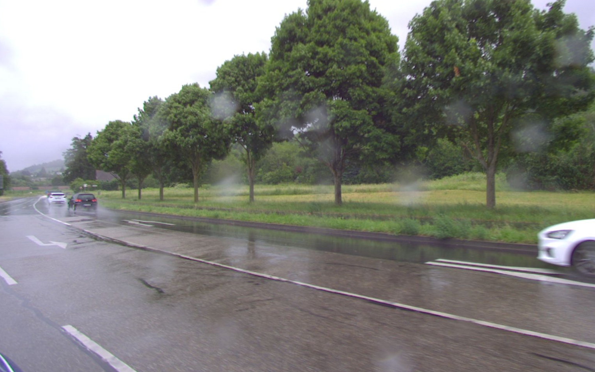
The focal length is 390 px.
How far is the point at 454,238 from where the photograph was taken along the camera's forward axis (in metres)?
11.1

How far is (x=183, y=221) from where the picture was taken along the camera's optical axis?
77.7ft

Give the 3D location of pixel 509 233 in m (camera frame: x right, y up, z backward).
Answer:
(5.92, -1.29, -10.50)

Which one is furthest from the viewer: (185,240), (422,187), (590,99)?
(422,187)

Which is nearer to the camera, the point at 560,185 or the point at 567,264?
the point at 567,264

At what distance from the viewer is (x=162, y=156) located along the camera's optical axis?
142ft

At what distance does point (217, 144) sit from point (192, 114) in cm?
344

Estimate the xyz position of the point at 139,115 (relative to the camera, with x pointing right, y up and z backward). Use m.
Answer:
(-18.04, 7.84, -45.55)

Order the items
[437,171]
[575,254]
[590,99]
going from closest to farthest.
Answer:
[575,254]
[590,99]
[437,171]

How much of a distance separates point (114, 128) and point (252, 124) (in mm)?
38869

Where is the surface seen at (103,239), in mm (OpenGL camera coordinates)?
(-6253, -1691, -12993)

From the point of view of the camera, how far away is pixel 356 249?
45.5ft

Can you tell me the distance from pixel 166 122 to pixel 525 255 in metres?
33.4

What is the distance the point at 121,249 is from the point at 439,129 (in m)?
16.2

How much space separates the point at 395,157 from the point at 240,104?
12164 mm

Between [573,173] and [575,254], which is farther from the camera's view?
[573,173]

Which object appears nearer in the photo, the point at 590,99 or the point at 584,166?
the point at 590,99

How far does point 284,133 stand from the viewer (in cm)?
2563

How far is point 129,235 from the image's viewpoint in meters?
14.8

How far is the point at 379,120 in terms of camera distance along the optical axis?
21.4 meters

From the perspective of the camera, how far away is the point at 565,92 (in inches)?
559

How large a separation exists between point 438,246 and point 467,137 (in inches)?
387

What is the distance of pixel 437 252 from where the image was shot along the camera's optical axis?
11.5 m
